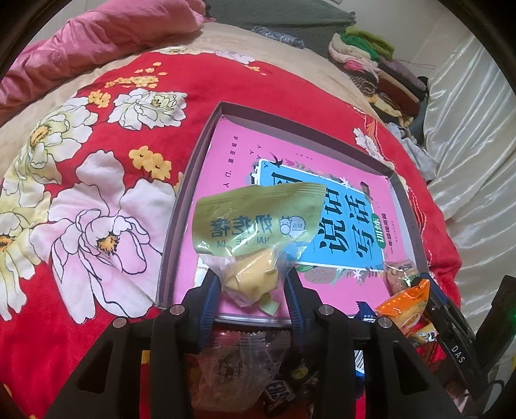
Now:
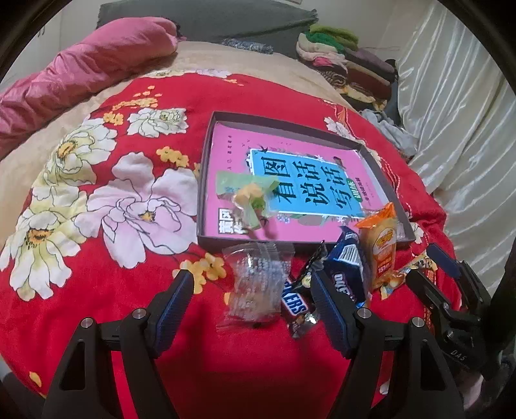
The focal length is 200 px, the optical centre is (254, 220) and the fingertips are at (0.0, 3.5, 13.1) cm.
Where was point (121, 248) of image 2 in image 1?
[69, 292]
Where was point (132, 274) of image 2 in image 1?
[79, 330]
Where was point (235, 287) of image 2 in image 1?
[200, 389]
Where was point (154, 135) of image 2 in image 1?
[135, 127]
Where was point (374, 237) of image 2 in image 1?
[399, 326]
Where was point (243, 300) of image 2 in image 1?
[208, 402]
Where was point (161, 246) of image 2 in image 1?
[113, 303]
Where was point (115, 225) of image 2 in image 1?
[65, 256]
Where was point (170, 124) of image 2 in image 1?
[161, 113]
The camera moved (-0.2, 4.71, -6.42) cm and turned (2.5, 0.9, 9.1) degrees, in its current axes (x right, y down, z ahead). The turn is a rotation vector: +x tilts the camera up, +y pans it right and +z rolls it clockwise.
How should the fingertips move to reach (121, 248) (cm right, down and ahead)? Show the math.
Match in image 1: (69, 292)
Lens distortion: too large to triangulate
Depth by eye ≈ 14.2 cm
Right of the camera ≈ -11.3 cm
Down from the camera ≈ 2.3 cm
From the fingertips = (right, down, depth) − fingertips = (-11.3, 2.3, 14.2) − (0.0, 3.5, 13.1) = (-11.3, -1.2, 1.1) cm
Would closing now pinch that exact spot? no
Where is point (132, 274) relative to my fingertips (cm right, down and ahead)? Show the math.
Match in image 1: (79, 330)
Lens distortion: too large to triangulate
Depth by eye ≈ 13.6 cm
Right of the camera ≈ -9.9 cm
Down from the camera ≈ 4.3 cm
From the fingertips = (right, down, depth) − fingertips = (-9.9, 4.3, 13.6) − (0.0, 3.5, 13.1) = (-9.9, 0.8, 0.5) cm
Would closing now pinch that exact spot? no
